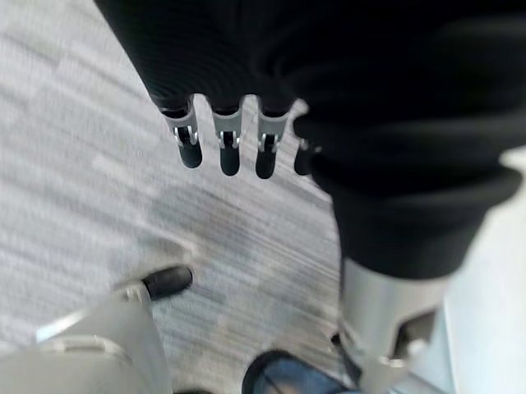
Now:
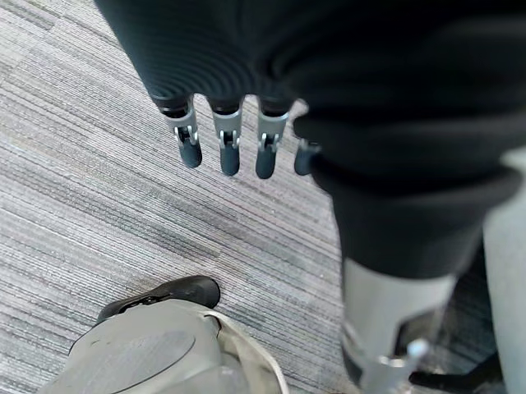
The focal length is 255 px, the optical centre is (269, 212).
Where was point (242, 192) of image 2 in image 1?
[214, 200]
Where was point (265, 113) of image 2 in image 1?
on the gripper
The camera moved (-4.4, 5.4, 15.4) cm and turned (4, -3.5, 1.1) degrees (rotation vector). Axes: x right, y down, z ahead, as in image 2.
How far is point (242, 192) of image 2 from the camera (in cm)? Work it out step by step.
In image 1: (214, 200)
Lens distortion: small
With the camera's turn undone = (214, 200) rotated by (-4, 3.5, -1.1) degrees = (230, 219)
Disparity in y = 219 - 192 = 27 px
Pixels from centre = 219 - 212 = 7 px
Depth = (focal length * move down - pixels from centre * move ahead) / disparity = (255 * 5.4 - 7 * 15.4) / 27 = (1377 - 107.8) / 27 = 1269.2 / 27 = 47.0 cm
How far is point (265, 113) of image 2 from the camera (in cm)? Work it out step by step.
In image 1: it moves with the camera, so can't triangulate
Estimated depth: about 13.5 cm
